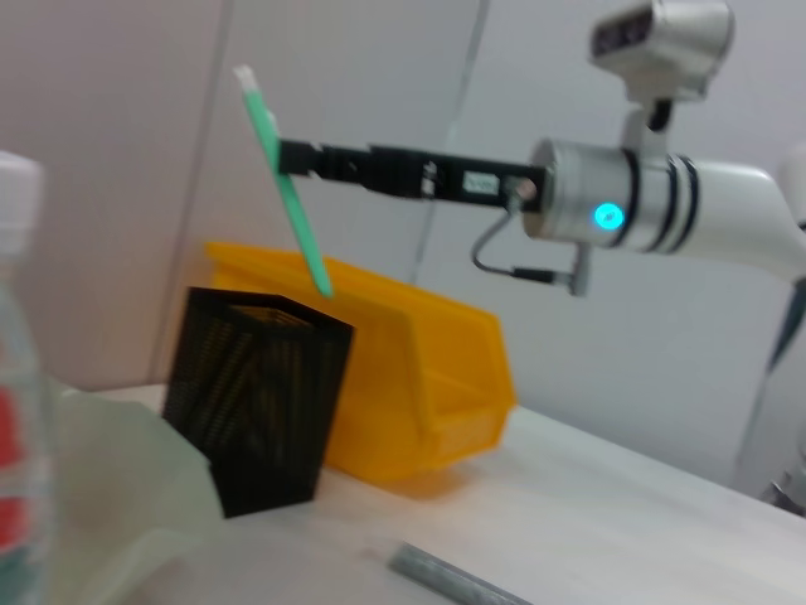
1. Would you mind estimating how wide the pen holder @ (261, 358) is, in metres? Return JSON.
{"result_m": 0.094}
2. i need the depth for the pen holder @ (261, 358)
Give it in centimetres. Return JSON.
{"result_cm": 40.1}
